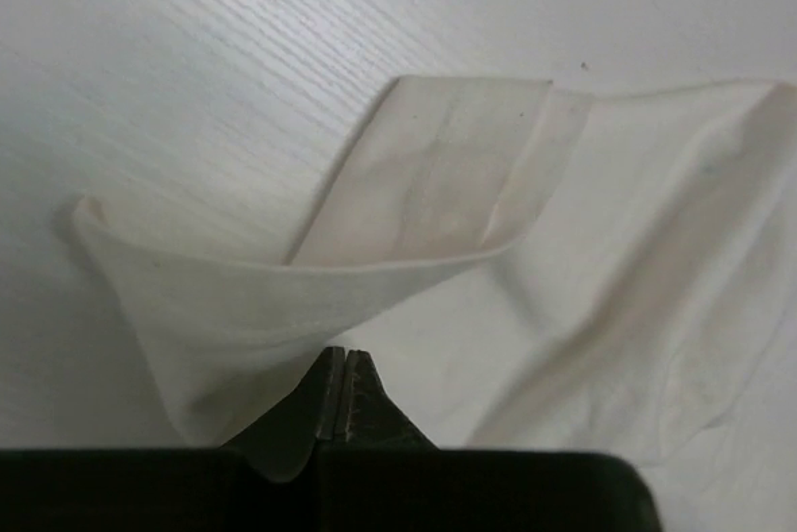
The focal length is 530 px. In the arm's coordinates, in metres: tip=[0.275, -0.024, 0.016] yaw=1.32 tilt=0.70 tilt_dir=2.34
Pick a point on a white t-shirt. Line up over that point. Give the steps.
White t-shirt: at (646, 243)
Going straight down, the gripper lands at: (336, 351)
Offset right in the picture ≈ 0.102 m
Offset up in the picture ≈ 0.027 m
Picture right, in the arm's axes = (cos(yaw), sin(yaw)) = (cos(1.32), sin(1.32)) = (0.248, 0.969)
Picture up, in the arm's axes = (-sin(yaw), cos(yaw)) = (-0.969, 0.248)
Move = offset right · picture right + offset up · picture up = 0.102 · (0.248, 0.969) + 0.027 · (-0.969, 0.248) = (-0.001, 0.106) m
Target = tip + move = (0.275, -0.024) + (-0.001, 0.106) = (0.274, 0.082) m
Length of the move = √((-0.001)² + 0.106²) = 0.106 m
Lined up to begin with (within 0.02 m)? 0.106 ≥ 0.02, so no
